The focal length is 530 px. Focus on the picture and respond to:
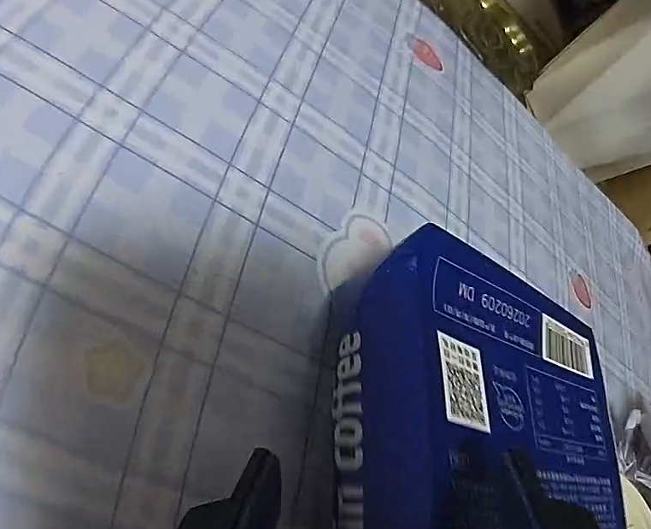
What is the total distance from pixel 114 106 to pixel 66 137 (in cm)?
2.1

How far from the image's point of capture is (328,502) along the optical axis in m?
0.148

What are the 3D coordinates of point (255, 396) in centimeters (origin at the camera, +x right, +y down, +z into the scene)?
(-2.1, 3.7, 14.8)

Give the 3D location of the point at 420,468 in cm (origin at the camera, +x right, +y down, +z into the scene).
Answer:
(2.3, 4.9, 11.9)

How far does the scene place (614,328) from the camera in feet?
1.121

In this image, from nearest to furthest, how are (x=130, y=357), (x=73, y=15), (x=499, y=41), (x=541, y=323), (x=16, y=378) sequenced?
(x=16, y=378), (x=130, y=357), (x=73, y=15), (x=541, y=323), (x=499, y=41)

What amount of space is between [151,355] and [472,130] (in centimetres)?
23.4

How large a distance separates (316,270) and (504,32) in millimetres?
445

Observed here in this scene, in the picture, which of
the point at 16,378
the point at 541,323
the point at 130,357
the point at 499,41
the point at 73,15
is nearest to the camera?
the point at 16,378

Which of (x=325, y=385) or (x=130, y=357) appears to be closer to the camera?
(x=130, y=357)

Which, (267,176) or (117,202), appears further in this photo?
(267,176)

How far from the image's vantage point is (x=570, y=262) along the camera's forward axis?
1.061 feet

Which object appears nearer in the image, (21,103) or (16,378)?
(16,378)

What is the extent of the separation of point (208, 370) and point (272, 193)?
6.8 cm

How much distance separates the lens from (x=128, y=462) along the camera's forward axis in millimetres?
118

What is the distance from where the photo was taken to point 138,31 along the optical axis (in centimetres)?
16.8

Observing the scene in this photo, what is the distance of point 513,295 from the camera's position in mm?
178

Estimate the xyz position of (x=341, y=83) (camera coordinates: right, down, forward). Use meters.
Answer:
(0.006, -0.082, 0.229)

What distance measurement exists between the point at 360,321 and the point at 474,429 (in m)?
0.044

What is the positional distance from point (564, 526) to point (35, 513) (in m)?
0.113

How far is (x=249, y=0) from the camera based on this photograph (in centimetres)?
21.1

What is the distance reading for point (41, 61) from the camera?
14.0 centimetres

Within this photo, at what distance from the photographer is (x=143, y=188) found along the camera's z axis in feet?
0.490
